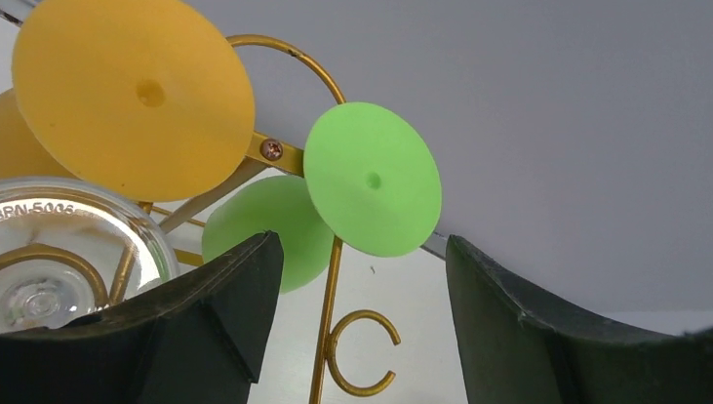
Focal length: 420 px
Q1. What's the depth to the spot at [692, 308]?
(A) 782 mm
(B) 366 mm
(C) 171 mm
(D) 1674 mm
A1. A

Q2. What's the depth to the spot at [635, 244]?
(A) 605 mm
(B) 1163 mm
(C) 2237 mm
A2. A

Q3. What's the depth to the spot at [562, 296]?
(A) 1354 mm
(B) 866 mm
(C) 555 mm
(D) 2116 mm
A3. B

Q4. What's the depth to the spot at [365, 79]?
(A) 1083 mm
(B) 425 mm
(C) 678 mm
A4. B

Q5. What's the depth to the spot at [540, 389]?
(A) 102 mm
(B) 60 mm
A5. B

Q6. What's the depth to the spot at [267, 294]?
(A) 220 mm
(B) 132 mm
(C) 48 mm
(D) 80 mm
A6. B

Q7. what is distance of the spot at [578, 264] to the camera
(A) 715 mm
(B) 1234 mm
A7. A

